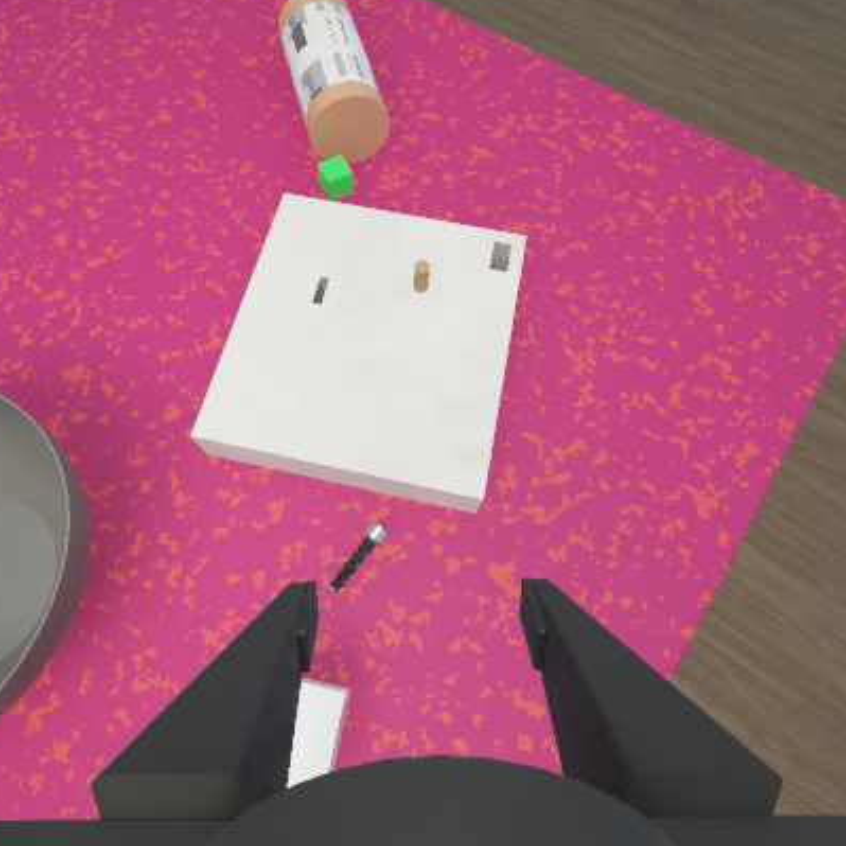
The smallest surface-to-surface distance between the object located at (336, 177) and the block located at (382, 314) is 1.1 in.
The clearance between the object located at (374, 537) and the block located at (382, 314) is 0.8 in.
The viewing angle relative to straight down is 22°.
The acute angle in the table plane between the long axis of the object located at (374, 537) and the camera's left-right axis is 53°.
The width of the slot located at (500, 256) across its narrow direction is 0.4 in.
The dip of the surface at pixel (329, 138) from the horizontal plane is 90°.
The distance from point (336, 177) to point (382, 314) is 5.0 in.
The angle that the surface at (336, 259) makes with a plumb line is 90°.
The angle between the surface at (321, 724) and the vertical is 90°.
